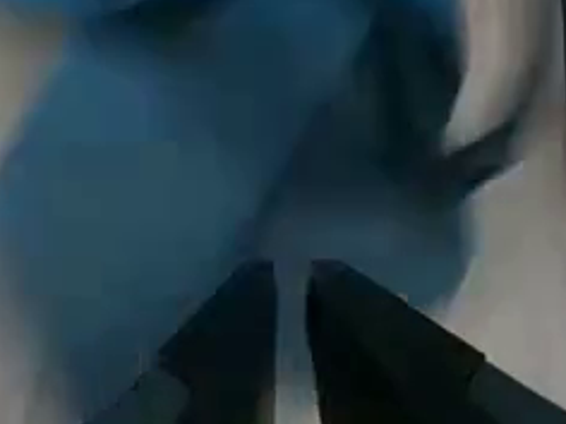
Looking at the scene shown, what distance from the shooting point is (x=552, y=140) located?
34.7 cm

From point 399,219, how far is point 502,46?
0.374 ft

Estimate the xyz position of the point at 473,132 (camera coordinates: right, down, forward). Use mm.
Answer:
(81, -34, 337)

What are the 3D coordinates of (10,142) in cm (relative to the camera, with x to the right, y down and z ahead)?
(-10.1, -2.6, 27.9)

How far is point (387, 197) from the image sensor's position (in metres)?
0.301

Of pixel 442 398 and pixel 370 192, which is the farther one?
pixel 370 192

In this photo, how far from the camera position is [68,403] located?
25.2 centimetres

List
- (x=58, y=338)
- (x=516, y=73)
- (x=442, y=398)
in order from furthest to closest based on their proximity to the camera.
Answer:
(x=516, y=73) → (x=58, y=338) → (x=442, y=398)

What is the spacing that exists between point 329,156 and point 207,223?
53 mm

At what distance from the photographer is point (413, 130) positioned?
0.307m

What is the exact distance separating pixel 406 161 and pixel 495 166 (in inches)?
1.98

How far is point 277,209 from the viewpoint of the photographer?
290 millimetres

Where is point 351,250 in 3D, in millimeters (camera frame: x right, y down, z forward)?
(25, 14, 293)

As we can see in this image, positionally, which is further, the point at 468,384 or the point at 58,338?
the point at 58,338

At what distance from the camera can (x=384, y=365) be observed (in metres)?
0.075

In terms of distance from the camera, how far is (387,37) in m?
0.311

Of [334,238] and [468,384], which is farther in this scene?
[334,238]

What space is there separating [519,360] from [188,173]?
0.143 m

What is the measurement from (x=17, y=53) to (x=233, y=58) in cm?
8.5

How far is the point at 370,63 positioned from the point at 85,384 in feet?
0.529

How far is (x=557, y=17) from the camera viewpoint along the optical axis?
37.7cm

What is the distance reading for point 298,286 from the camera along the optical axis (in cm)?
28.4

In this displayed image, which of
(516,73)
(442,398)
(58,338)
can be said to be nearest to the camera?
(442,398)
